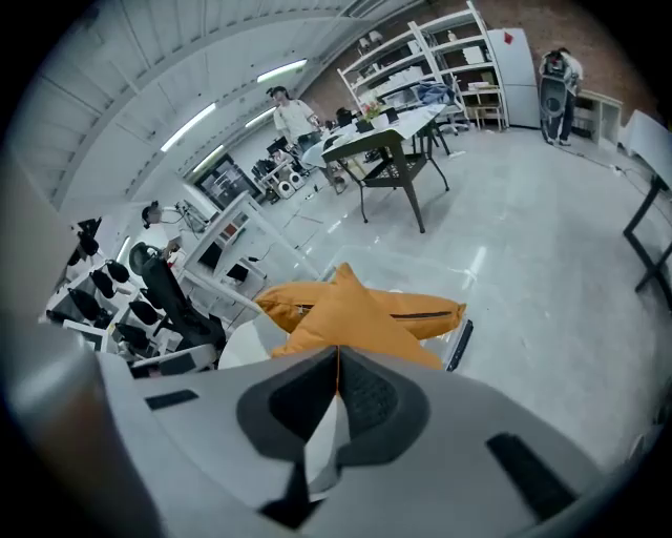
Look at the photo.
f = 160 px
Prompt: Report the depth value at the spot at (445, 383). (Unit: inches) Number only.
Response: 2.1

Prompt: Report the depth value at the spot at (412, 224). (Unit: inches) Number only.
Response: 42.6

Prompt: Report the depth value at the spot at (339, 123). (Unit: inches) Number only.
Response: 106.3

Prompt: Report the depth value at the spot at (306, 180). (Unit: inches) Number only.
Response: 154.4

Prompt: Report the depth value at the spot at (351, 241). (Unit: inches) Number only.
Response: 52.1

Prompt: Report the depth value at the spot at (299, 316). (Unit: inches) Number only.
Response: 11.4

